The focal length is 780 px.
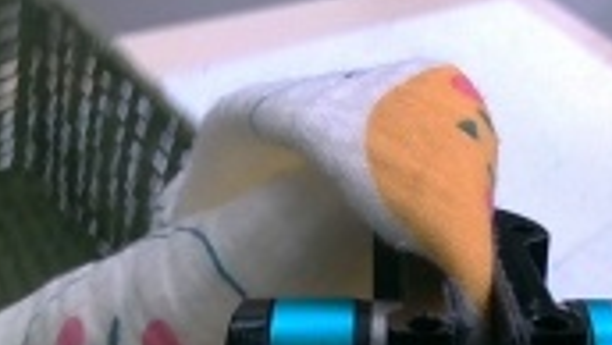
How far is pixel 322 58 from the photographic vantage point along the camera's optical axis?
1.993 ft

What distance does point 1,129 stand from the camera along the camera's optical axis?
40.1cm

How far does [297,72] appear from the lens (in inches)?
22.96

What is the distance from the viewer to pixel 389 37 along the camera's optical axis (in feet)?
2.181

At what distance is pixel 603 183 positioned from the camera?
58.3cm

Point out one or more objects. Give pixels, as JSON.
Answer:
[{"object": "cloth", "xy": [432, 154]}]

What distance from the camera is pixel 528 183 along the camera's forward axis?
0.554 m

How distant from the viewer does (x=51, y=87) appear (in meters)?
0.373

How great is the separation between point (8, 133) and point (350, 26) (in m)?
0.333

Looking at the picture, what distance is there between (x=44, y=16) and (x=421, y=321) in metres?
0.316

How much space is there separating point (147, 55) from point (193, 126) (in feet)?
0.868

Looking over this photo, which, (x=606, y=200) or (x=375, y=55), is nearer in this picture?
(x=606, y=200)

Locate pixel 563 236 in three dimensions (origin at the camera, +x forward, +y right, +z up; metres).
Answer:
(0.518, 0.179, -0.044)

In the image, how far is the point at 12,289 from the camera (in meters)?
0.361

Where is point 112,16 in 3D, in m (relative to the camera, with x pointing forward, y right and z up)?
(1.779, -0.421, 0.340)

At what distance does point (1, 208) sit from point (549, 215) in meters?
0.350
